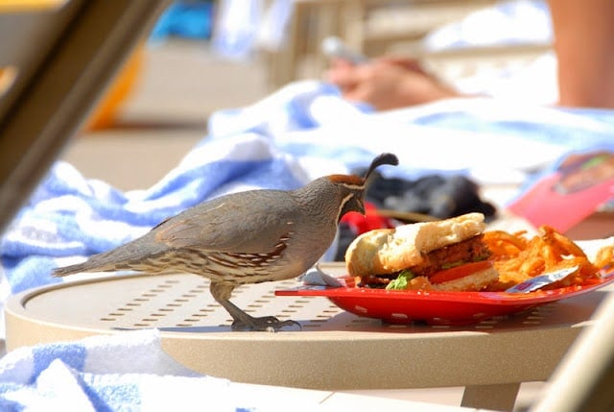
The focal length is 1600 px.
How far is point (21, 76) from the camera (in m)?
0.700
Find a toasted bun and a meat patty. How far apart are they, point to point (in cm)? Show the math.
Toasted bun: at (407, 244), depth: about 119.6 cm
Meat patty: at (436, 261), depth: about 121.4 cm
Difference in the image plane: about 2.7 cm
Depth difference = 121.4 - 119.6 = 1.8 cm
Straight-line distance = sqrt(difference in the image plane^2 + depth difference^2) = sqrt(2.7^2 + 1.8^2) = 3.2 cm
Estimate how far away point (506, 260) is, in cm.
131.6
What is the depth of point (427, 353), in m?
1.130
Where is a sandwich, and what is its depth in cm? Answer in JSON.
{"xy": [424, 255], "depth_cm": 120.0}
